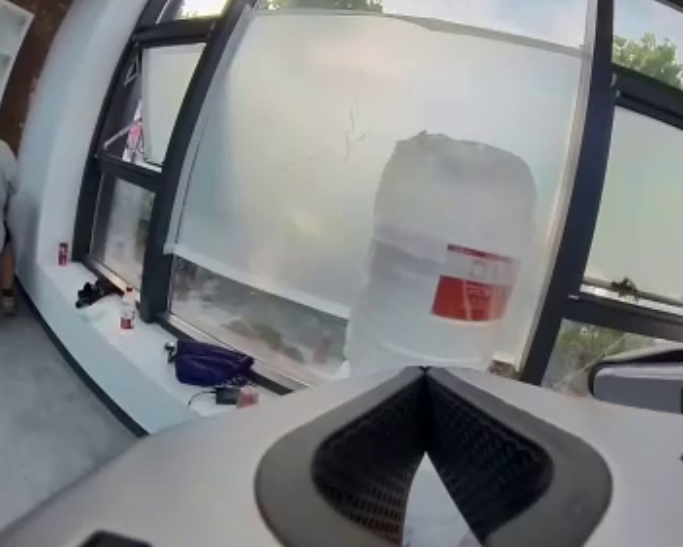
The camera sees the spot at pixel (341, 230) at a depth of 44 inches.
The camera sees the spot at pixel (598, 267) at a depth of 29 inches.
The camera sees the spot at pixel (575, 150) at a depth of 28 inches.
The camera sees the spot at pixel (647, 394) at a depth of 4 inches.
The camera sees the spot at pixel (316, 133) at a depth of 44 inches.
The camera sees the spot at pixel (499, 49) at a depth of 31 inches.
